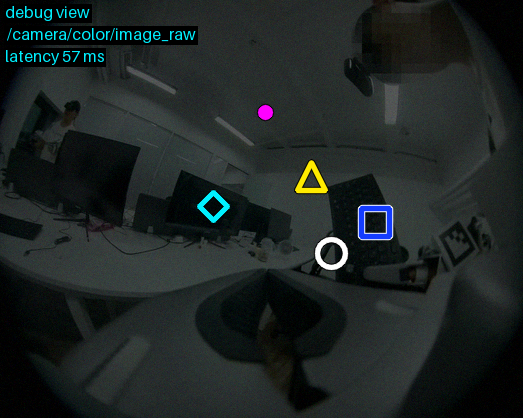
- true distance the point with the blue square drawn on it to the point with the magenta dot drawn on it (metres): 3.5
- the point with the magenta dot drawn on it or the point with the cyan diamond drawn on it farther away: point with the magenta dot drawn on it
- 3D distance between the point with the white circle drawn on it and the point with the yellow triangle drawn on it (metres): 2.1
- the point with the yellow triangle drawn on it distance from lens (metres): 3.2
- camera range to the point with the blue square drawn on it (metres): 0.2
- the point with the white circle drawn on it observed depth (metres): 2.4
